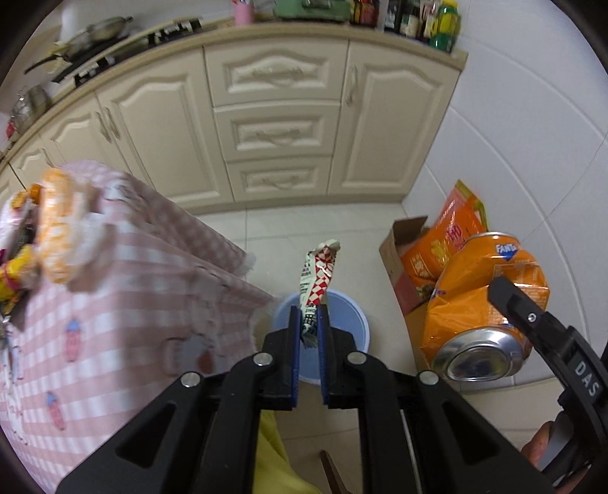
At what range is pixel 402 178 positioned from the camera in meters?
0.961

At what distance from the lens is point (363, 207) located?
42.93 inches

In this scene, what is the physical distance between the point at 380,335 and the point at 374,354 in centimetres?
7.7

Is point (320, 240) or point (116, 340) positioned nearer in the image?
point (116, 340)

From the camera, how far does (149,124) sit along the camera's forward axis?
560 millimetres

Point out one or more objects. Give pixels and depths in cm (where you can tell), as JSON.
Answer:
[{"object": "red-and-white checked wrapper", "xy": [319, 274], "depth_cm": 13.7}, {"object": "pink checked cloth", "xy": [125, 289], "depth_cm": 11.7}, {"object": "bread bag", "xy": [57, 228]}, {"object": "light blue bin", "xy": [355, 323], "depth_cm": 59.7}, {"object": "can", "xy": [483, 300]}]

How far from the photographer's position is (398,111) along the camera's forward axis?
0.654m

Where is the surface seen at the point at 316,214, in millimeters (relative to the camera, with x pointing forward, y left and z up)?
(1052, -46, 181)

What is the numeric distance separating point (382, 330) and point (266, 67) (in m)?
0.953

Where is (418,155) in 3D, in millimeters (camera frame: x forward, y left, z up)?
(838, -473, 413)

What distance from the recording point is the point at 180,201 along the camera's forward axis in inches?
35.90

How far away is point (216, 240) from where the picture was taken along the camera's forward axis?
0.364 metres

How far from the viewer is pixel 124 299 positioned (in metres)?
0.113

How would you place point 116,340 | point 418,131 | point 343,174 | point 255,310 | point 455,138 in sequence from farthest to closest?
point 343,174 > point 418,131 > point 455,138 > point 255,310 > point 116,340

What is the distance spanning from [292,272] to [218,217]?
1.456 ft

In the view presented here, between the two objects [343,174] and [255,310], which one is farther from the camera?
[343,174]

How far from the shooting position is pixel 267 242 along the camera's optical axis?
0.971 meters

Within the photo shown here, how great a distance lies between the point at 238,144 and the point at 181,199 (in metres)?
0.383
